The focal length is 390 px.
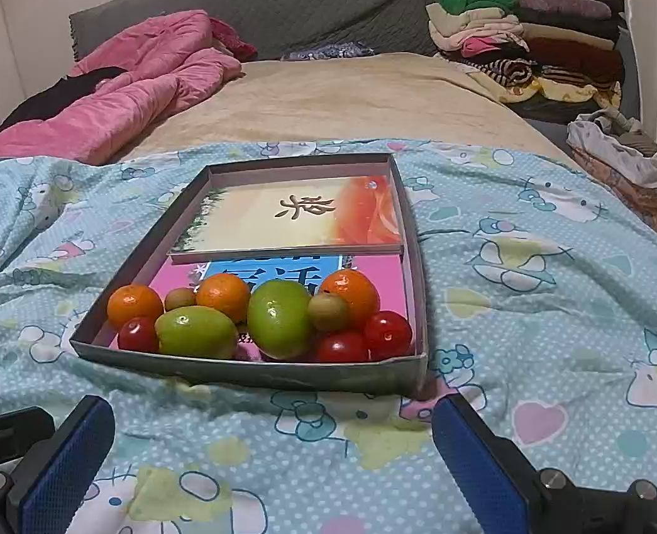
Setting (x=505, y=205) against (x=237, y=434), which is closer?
(x=237, y=434)

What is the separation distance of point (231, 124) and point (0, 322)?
1.875 ft

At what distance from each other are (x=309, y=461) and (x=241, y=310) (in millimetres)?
108

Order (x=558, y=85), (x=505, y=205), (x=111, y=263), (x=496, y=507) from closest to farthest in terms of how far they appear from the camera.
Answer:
1. (x=496, y=507)
2. (x=111, y=263)
3. (x=505, y=205)
4. (x=558, y=85)

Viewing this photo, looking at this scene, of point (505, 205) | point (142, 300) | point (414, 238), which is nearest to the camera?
point (142, 300)

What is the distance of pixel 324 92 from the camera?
2.989 ft

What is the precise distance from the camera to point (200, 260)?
32.6 cm

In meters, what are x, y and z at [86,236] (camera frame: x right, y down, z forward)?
(-0.269, -0.037, 0.370)

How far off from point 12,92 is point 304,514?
308.9 centimetres

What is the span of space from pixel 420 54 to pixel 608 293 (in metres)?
1.903

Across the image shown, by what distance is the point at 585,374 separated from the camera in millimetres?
200

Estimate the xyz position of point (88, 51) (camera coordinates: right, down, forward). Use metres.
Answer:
(-1.398, -1.356, 1.750)

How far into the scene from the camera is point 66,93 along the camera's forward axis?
114.9cm

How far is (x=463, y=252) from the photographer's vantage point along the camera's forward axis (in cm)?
30.1

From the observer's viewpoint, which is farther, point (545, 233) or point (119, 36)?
point (119, 36)

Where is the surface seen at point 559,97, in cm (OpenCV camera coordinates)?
(96.7, -69.0, 126.3)

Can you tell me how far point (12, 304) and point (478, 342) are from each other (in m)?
0.424

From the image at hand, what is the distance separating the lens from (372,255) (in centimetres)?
31.3

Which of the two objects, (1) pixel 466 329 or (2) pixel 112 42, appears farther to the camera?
(2) pixel 112 42

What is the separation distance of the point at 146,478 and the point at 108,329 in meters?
0.125

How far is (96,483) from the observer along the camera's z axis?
0.162 metres

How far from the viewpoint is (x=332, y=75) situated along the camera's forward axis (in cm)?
113.6

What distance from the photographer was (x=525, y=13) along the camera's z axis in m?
1.245
